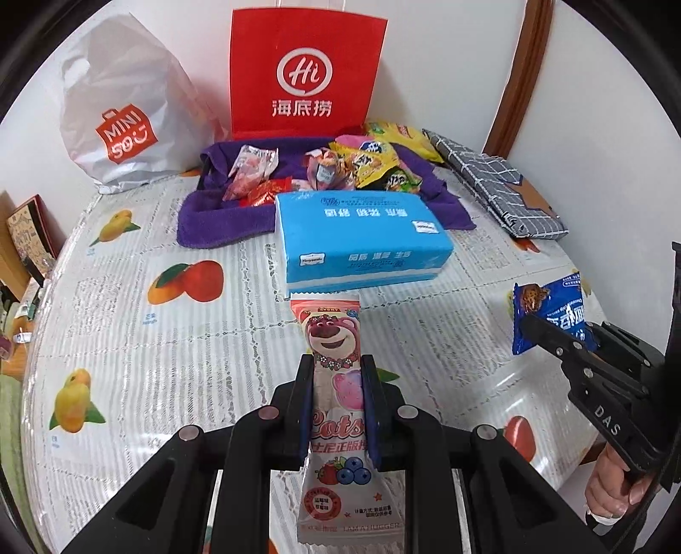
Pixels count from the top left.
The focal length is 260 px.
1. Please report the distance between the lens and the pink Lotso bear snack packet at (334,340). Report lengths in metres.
Estimated at 0.113 metres.
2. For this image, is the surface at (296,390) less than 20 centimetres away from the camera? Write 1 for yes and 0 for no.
1
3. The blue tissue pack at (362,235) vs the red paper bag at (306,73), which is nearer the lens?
The blue tissue pack is the nearer one.
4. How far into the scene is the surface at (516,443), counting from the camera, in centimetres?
Close to 16.6 centimetres.
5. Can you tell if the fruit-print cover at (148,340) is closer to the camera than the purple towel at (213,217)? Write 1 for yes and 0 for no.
1
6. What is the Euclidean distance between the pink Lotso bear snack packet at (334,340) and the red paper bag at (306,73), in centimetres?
Straight line: 39.3 centimetres.
